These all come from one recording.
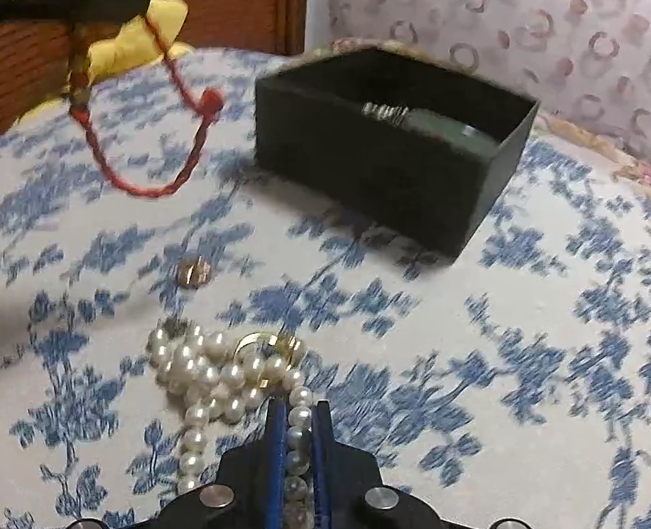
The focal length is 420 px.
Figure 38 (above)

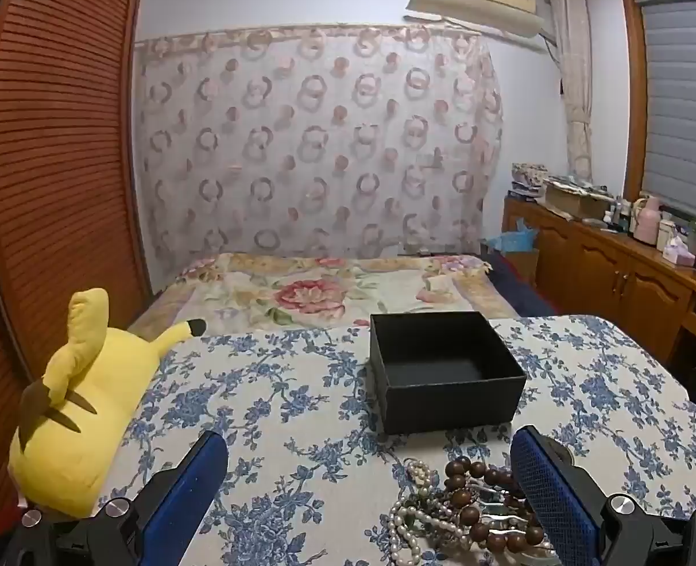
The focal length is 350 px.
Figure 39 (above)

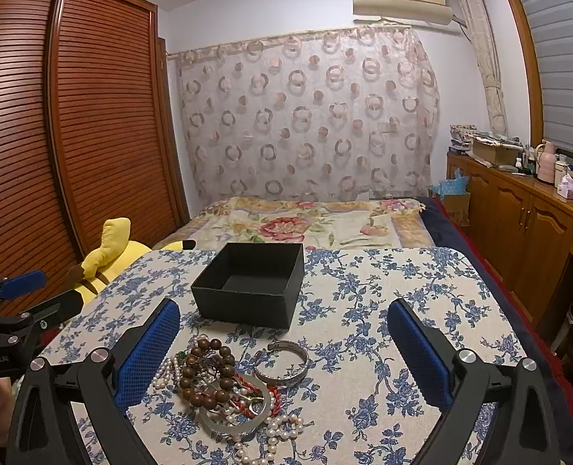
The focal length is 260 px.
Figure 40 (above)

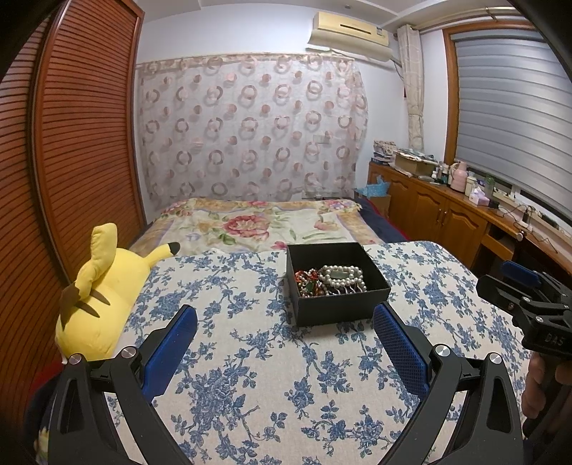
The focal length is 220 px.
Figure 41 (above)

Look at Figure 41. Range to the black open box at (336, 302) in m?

0.265

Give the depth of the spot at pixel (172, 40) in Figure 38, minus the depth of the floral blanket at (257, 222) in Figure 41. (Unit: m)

-0.620

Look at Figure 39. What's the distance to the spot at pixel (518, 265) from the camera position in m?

1.902

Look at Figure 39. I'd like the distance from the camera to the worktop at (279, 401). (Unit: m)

0.337

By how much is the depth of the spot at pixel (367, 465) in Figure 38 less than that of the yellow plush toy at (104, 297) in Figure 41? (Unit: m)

0.321

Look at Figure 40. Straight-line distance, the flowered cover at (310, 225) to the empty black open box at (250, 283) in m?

0.931

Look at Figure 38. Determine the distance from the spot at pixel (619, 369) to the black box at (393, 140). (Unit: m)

0.150

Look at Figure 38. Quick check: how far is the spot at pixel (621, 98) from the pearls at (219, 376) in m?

2.150

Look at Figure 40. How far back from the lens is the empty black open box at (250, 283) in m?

0.407

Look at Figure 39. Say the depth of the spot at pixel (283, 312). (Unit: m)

1.123

